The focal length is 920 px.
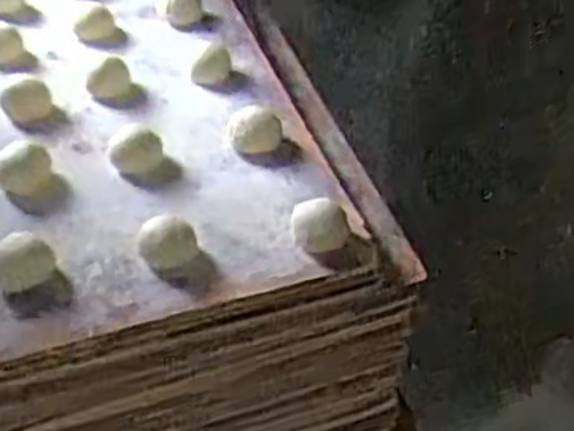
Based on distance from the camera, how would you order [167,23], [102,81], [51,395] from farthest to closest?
[167,23], [102,81], [51,395]

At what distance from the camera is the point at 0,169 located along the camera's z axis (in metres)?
0.568

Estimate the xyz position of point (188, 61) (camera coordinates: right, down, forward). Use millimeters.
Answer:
(-72, -113, 679)

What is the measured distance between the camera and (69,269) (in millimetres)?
513

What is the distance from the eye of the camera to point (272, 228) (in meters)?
0.542

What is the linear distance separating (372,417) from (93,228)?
22.4cm

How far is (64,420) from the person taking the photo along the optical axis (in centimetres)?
50.9

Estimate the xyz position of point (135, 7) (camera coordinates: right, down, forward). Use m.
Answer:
(-0.120, -0.166, 0.740)

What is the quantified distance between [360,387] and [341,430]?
0.039 meters

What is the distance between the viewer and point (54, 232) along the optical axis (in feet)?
1.746

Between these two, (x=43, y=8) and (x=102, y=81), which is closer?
(x=102, y=81)

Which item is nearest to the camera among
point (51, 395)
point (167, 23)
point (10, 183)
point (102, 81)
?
point (51, 395)

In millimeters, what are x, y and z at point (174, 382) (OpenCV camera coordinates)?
(-64, 94, 520)

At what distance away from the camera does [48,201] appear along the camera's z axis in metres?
0.560

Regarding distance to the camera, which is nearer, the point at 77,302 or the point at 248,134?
the point at 77,302

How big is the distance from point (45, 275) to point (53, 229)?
38 mm

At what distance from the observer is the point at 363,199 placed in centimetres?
58.8

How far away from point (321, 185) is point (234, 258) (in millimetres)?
88

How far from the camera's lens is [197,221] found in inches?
21.27

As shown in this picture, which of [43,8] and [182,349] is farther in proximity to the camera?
[43,8]

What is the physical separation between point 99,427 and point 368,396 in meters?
0.174

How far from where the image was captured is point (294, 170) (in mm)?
591

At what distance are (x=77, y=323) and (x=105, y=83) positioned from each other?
224mm
